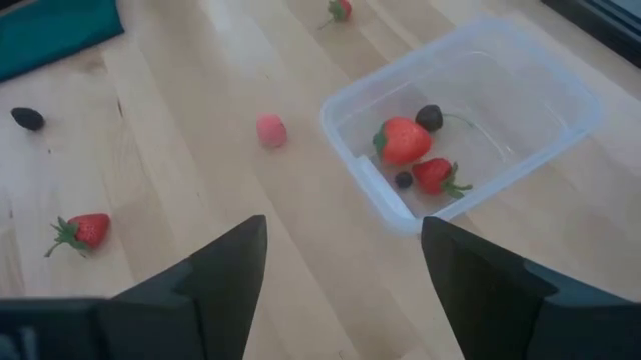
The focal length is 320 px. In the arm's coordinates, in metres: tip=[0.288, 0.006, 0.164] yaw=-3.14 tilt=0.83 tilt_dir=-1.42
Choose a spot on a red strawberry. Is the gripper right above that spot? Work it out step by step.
Red strawberry: pixel (435, 173)
Spot straight below the gripper: (365, 295)
Gap right in the picture ≈ 0.067 m
Gap up in the picture ≈ 0.099 m
Picture right, in the arm's axes = (cos(yaw), sin(yaw)) = (cos(-3.14), sin(-3.14)) = (-1.000, -0.002)
Picture up, in the arm's axes = (-sin(yaw), cos(yaw)) = (0.002, -1.000)
Move = gap right × picture right + gap up × picture up = 0.067 × (-1.000, -0.002) + 0.099 × (0.002, -1.000) = (-0.067, -0.099) m
Goal = tip + move = (0.288, 0.006) + (-0.067, -0.099) = (0.221, -0.093) m
Length of the move = √((-0.067)² + (-0.099)²) = 0.120 m
Lined up (within 0.02 m)? 0.120 ≥ 0.02, so no
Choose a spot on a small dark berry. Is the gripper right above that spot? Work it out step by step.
Small dark berry: pixel (428, 119)
Spot straight below the gripper: (365, 295)
Gap right in the picture ≈ 0.069 m
Gap up in the picture ≈ 0.158 m
Picture right, in the arm's axes = (cos(yaw), sin(yaw)) = (cos(-3.14), sin(-3.14)) = (-1.000, -0.002)
Picture up, in the arm's axes = (-sin(yaw), cos(yaw)) = (0.002, -1.000)
Move = gap right × picture right + gap up × picture up = 0.069 × (-1.000, -0.002) + 0.158 × (0.002, -1.000) = (-0.069, -0.158) m
Goal = tip + move = (0.288, 0.006) + (-0.069, -0.158) = (0.219, -0.152) m
Length of the move = √((-0.069)² + (-0.158)²) = 0.172 m
Lined up (within 0.02 m)? 0.172 ≥ 0.02, so no
